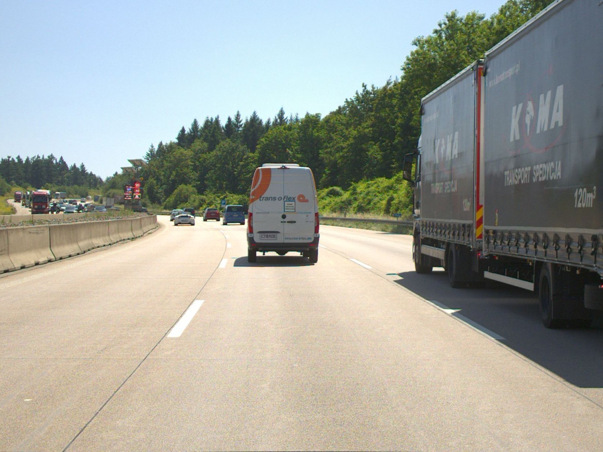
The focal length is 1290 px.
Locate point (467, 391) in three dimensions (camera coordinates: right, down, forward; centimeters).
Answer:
(142, 140, 1104)

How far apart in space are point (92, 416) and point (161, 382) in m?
1.90

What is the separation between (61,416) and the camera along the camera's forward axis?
9.60 meters

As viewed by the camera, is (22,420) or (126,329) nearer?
(22,420)

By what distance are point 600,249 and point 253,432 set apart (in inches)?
241

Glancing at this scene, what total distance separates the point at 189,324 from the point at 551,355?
203 inches

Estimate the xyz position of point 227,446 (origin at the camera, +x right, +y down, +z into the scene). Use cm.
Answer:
(-49, 144, 851)

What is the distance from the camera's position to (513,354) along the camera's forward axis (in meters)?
13.9

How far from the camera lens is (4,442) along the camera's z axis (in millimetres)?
8482

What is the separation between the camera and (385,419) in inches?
375

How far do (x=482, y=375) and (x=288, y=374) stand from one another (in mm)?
1829

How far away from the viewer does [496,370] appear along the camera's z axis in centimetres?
1259

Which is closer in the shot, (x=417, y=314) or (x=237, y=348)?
(x=237, y=348)

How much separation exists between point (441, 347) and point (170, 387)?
4.32 metres

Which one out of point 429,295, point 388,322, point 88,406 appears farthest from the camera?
point 429,295

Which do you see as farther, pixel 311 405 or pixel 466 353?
pixel 466 353

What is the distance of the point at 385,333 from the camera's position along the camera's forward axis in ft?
53.2

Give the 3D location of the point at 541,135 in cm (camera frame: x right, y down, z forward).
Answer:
(318, -120, 1713)

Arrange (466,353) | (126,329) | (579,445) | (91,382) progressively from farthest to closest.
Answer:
1. (126,329)
2. (466,353)
3. (91,382)
4. (579,445)

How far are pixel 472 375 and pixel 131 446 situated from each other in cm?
458

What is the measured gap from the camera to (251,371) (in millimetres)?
12340

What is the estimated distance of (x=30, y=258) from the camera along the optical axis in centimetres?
3210

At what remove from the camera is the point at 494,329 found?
16874 mm
